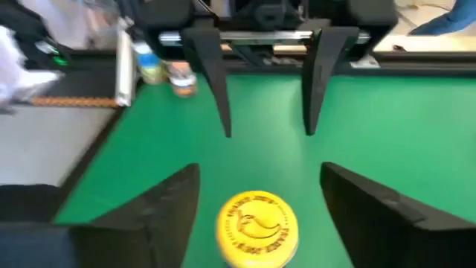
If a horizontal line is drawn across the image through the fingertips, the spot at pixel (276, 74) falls above it.
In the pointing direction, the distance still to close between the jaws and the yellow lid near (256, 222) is 2 cm.
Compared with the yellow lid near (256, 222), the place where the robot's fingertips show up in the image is higher.
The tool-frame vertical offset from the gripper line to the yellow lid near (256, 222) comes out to 4 cm down.
